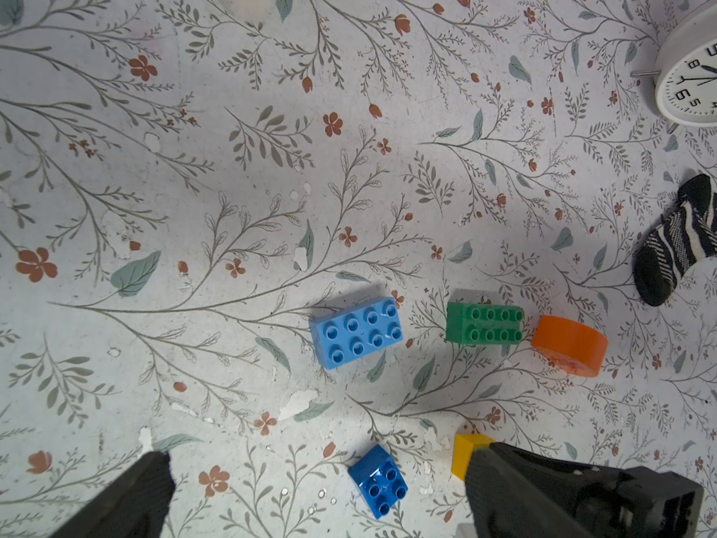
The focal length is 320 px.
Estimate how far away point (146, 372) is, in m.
0.202
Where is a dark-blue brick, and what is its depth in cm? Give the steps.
Position in the image: (377, 482)
Edge pixels: (360, 492), (399, 469)
Size in the image = sqrt((399 - 360)**2 + (492 - 469)**2) = 45 px
Actual size ~ 3.2 cm
Depth = focal length * actual size / size in the image = 320 * 3.2 / 45 = 22.8 cm
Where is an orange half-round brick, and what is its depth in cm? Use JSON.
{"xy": [569, 344], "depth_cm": 29.2}
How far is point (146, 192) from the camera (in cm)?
20.2
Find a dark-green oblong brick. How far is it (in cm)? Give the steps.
Position in the image: (484, 324)
Edge pixels: (446, 323), (520, 326)
Size in the image = sqrt((520 - 446)**2 + (326 - 323)**2) = 74 px
Actual size ~ 6.6 cm
Depth = focal length * actual size / size in the image = 320 * 6.6 / 74 = 28.5 cm
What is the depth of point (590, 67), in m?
0.335
